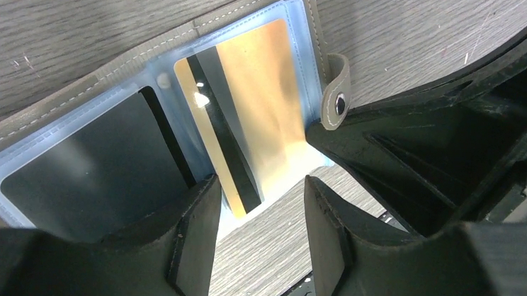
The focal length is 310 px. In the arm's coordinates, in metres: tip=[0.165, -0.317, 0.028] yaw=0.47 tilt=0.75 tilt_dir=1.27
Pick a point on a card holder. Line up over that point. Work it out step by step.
Card holder: pixel (126, 128)
Going straight down, the gripper lands at: (249, 173)
Gap right in the picture: about -0.055 m
Gap up in the picture: about 0.033 m
Picture right, in the arm's axes = (cos(yaw), sin(yaw)) = (cos(0.47), sin(0.47)) = (0.892, 0.453)
Picture up, in the arm's axes = (-sin(yaw), cos(yaw)) = (-0.453, 0.892)
Move = gap right * picture right + gap up * picture up = -0.055 * (0.892, 0.453) + 0.033 * (-0.453, 0.892) = (-0.064, 0.005) m
New position = tip + move = (0.165, -0.317) + (-0.064, 0.005) = (0.101, -0.312) m
Distance to move = sqrt((-0.064)^2 + 0.005^2) = 0.064 m
Lined up before the move (within 0.02 m)? 0.064 >= 0.02, so no
